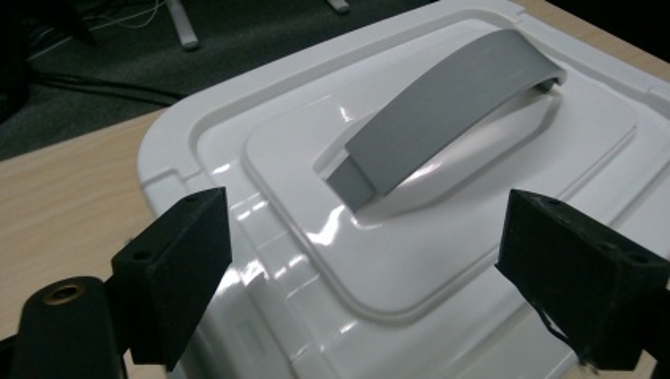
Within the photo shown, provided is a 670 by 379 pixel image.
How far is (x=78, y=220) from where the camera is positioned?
272 millimetres

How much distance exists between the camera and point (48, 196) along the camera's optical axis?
28.5 centimetres

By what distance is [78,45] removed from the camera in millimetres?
1542

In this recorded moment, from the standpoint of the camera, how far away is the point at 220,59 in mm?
1490

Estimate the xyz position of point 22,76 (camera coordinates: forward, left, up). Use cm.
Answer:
(132.2, 121.1, 43.9)

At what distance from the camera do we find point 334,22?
1.684 metres

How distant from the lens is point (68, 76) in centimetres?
140.4

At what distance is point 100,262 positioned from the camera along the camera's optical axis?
25.1cm

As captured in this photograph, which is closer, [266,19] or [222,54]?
[222,54]

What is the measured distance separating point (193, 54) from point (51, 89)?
56.4 centimetres

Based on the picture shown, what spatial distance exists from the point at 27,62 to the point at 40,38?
0.215 metres

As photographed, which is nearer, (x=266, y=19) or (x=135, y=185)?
(x=135, y=185)

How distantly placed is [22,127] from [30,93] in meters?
0.196

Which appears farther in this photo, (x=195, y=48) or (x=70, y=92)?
(x=195, y=48)

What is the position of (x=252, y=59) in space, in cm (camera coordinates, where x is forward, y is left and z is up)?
(149.1, 36.2, 56.9)

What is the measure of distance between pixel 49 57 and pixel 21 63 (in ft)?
0.496

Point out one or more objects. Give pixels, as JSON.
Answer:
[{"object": "grey handle", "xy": [441, 111]}]

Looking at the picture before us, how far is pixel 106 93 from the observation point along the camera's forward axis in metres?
1.343
